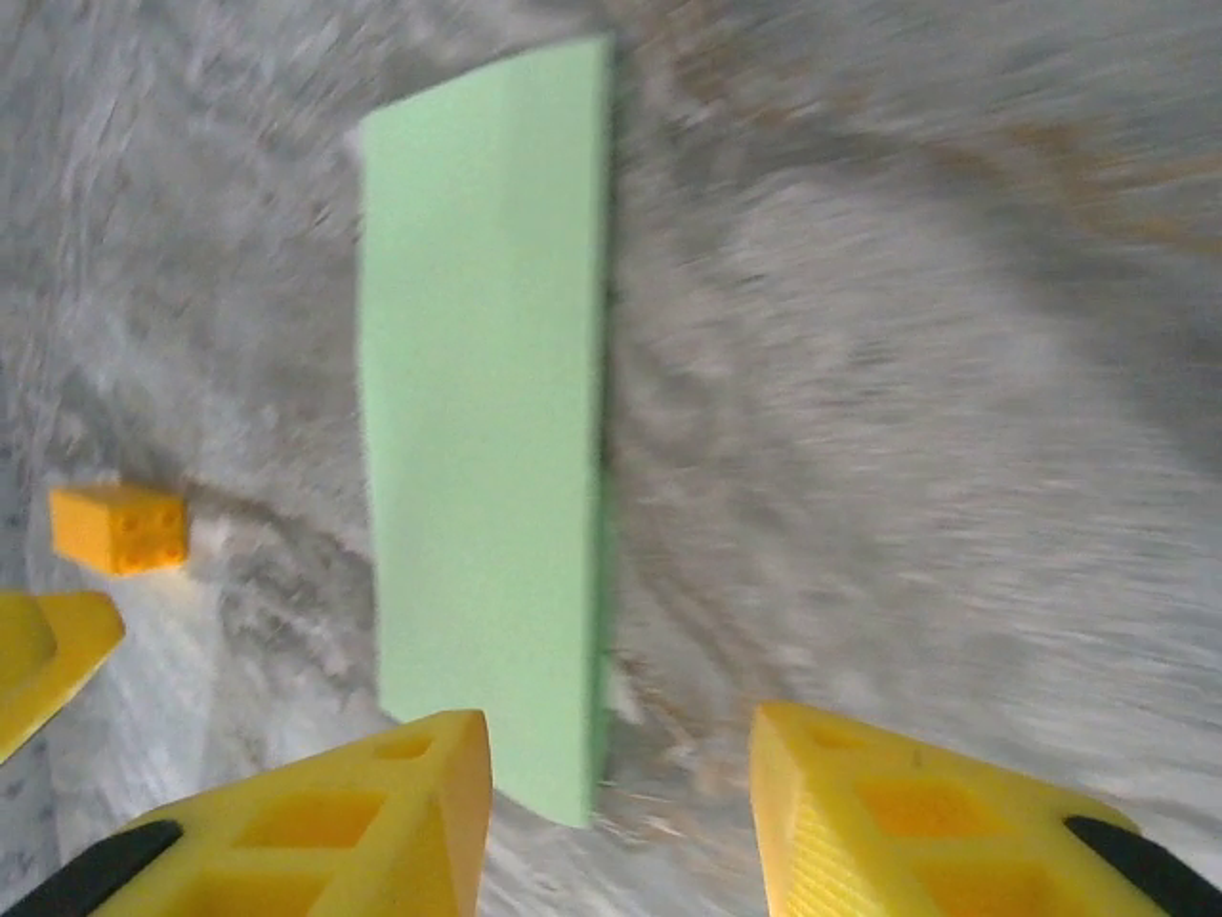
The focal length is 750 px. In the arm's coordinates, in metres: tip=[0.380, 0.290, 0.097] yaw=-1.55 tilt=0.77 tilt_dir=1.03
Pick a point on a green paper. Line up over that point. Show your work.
Green paper: at (485, 167)
Going straight down, the gripper lands at: (859, 609)
Gap right in the image ≈ -0.101 m
Gap up in the image ≈ 0.110 m
Image right, in the arm's axes = (cos(yaw), sin(yaw)) = (cos(-1.55), sin(-1.55)) = (0.021, -1.000)
Image up, in the arm's axes = (-sin(yaw), cos(yaw)) = (1.000, 0.021)
Move = gap right × image right + gap up × image up = -0.101 × (0.021, -1.000) + 0.110 × (1.000, 0.021) = (0.108, 0.103) m
Goal = tip + move = (0.380, 0.290) + (0.108, 0.103) = (0.488, 0.393) m
Length of the move = √(0.108² + 0.103²) = 0.149 m
Lined up already (within 0.02 m)? 0.149 ≥ 0.02, so no
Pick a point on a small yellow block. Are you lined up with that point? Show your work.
Small yellow block: at (121, 530)
Going straight down, the gripper lands at: (859, 609)
Gap right in the image ≈ -0.319 m
Gap up in the image ≈ -0.004 m
Image right, in the arm's axes = (cos(yaw), sin(yaw)) = (cos(-1.55), sin(-1.55)) = (0.021, -1.000)
Image up, in the arm's axes = (-sin(yaw), cos(yaw)) = (1.000, 0.021)
Move = gap right × image right + gap up × image up = -0.319 × (0.021, -1.000) + (-0.004) × (1.000, 0.021) = (-0.011, 0.319) m
Goal = tip + move = (0.380, 0.290) + (-0.011, 0.319) = (0.369, 0.609) m
Length of the move = √((-0.011)² + 0.319²) = 0.319 m
Lined up (within 0.02 m)? 0.319 ≥ 0.02, so no
